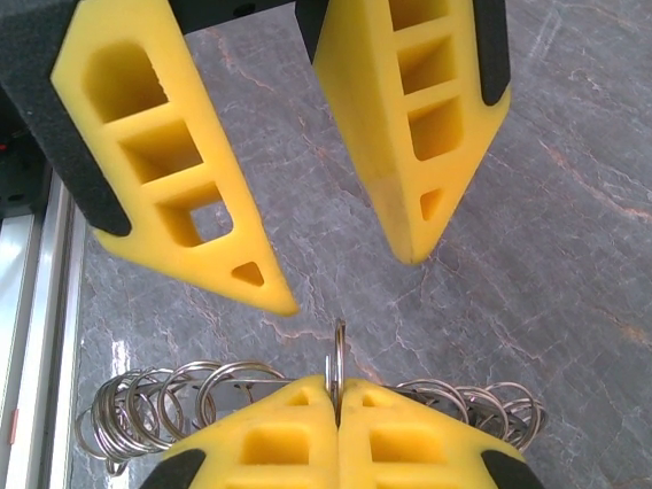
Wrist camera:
Of point (x=583, y=326) and point (x=573, y=69), the one farther from the camera is point (x=573, y=69).
The camera's distance to point (x=610, y=232) comes out to 34 centimeters.
Relative to the camera, point (x=146, y=300) sits at a depth of 31 centimeters.
Between point (x=626, y=187) and point (x=392, y=327), the one that lies farther from the camera is point (x=626, y=187).
Point (x=608, y=113) appears at a camera distance of 42 centimeters.
